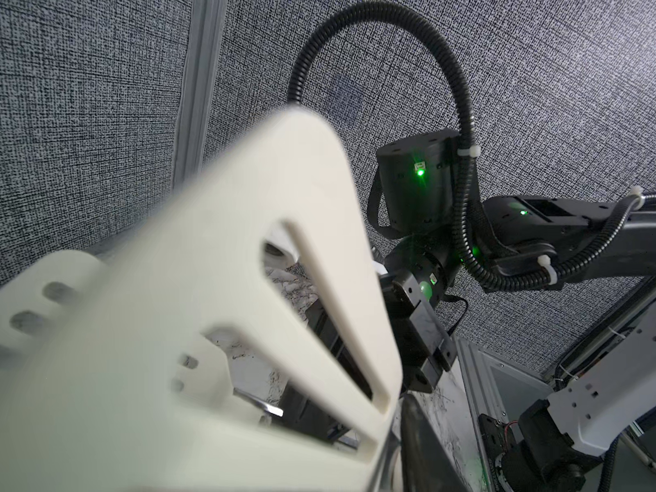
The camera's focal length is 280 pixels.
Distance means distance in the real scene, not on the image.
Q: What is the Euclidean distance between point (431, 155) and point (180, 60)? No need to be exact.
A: Close to 56 centimetres.
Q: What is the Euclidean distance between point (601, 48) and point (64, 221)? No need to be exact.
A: Close to 88 centimetres.
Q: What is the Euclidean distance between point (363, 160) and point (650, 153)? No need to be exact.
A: Close to 52 centimetres.
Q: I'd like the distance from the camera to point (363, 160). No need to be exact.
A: It's roughly 56 centimetres from the lens.
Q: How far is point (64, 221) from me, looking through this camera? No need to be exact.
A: Maybe 47 centimetres.
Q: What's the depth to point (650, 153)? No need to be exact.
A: Its depth is about 42 centimetres.
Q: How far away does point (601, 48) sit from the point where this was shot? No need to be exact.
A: I'd say 40 centimetres.
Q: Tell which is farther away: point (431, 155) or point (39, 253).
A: Point (39, 253) is the farther one.
